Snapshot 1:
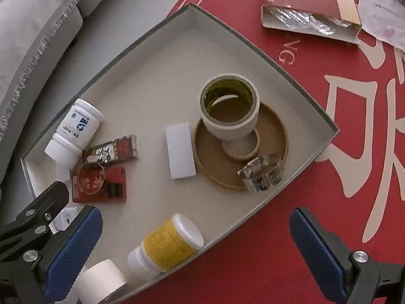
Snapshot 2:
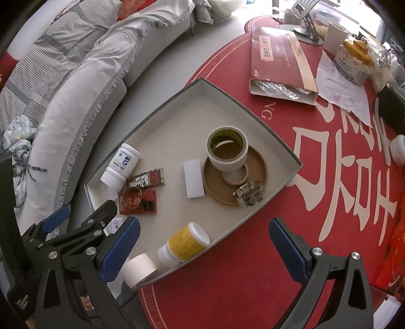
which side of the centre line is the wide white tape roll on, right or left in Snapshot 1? Left
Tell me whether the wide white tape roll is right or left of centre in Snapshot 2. Left
